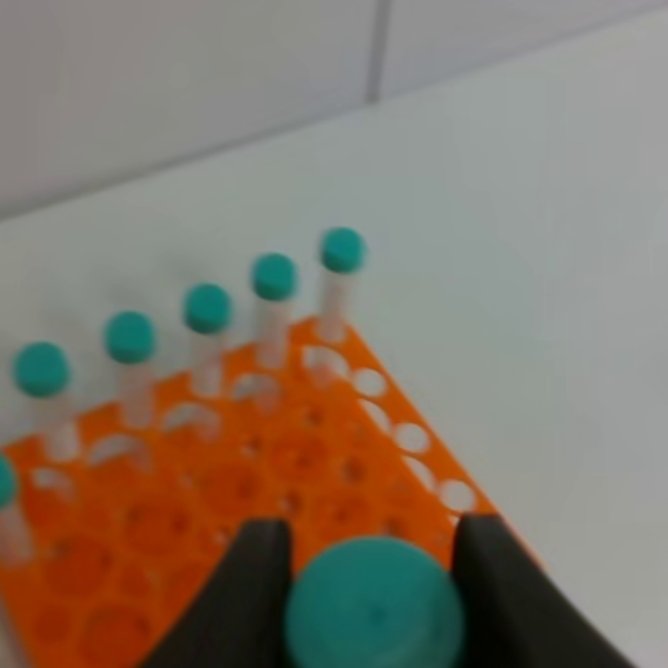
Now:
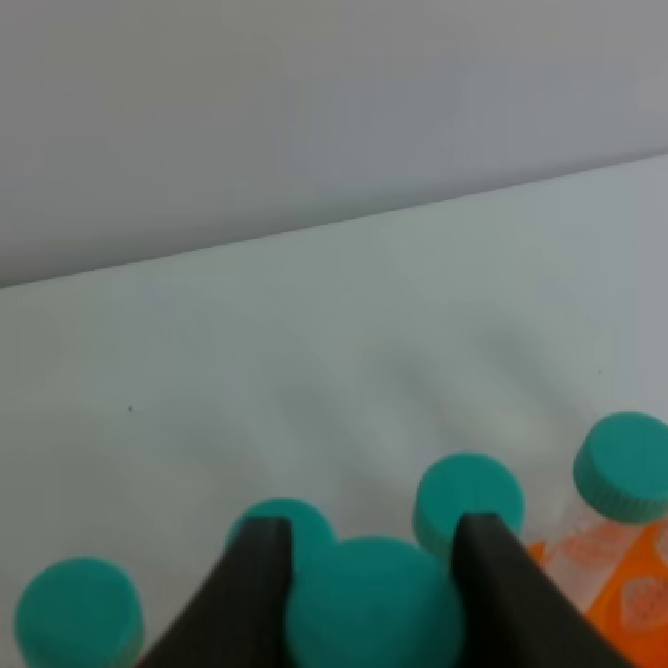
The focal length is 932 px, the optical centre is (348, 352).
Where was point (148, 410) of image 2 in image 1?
out of view
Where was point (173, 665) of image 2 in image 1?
on the gripper
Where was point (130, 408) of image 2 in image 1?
out of view
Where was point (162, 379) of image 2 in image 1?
out of view
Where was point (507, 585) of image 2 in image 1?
on the gripper
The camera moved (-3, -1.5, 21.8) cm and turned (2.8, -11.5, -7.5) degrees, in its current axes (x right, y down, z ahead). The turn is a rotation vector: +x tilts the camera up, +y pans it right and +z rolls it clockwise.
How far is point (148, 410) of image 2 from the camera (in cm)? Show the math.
Same point in image 1: out of view, so can't triangulate
Depth ≈ 33.0 cm
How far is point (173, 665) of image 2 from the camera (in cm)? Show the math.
Same point in image 1: it moves with the camera, so can't triangulate
Depth ≈ 8.6 cm
